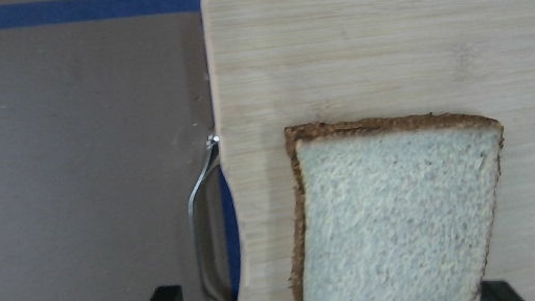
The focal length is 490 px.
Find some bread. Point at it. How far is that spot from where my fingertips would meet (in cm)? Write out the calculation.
Where the fingertips would meet: pixel (327, 293), depth: about 16.0 cm
Bread: pixel (396, 212), depth: about 24.0 cm
Forward = object depth - fingertip depth = 24.0 - 16.0 = 8.0 cm
Right of the fingertips: about 4.0 cm
Down from the fingertips: about -1.1 cm
Straight-line distance = sqrt(forward^2 + right^2 + down^2) = sqrt(8.0^2 + 4.0^2 + (-1.1)^2) = 9.0 cm
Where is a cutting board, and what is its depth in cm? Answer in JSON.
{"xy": [472, 39], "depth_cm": 24.2}
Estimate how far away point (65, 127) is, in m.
0.222
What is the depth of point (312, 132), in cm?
22.6
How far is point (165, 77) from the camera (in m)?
0.226
